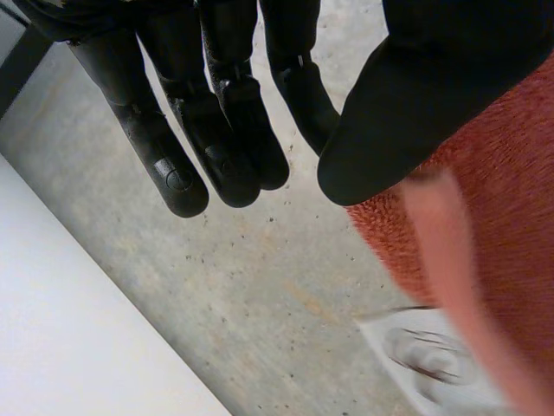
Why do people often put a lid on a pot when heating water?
A lid traps heat, so the water boils faster.

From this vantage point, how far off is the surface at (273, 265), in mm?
554

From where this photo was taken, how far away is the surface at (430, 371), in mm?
446

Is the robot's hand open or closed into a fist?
Open

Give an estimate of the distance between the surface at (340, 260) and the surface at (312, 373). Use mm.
179

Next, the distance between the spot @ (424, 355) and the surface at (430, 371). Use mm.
20

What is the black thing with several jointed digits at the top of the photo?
A robotic hand

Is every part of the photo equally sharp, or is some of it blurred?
Some of it is blurred, especially the reddish strip at the lower right.

